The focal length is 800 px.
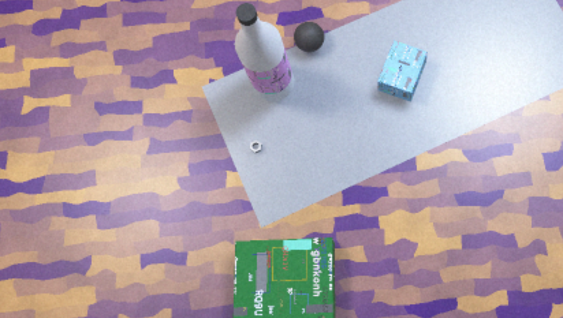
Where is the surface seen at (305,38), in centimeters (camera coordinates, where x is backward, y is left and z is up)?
(-143.9, -4.2, 21.7)

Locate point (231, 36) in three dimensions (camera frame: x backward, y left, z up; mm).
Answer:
(-1517, 94, 232)

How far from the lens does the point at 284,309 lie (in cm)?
132.0

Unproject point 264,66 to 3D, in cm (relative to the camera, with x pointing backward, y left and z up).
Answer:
(-130.5, 2.8, 15.1)

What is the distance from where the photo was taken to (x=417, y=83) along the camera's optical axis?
1434 mm

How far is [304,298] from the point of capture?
1.32m

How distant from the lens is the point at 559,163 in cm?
137.3

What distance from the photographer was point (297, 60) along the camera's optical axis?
1487 mm

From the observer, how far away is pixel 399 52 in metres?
1.41

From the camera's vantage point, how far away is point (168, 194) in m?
1.45

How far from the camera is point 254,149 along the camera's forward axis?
1.44 meters

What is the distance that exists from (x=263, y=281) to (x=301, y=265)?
6.7cm

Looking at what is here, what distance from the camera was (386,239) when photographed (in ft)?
4.53
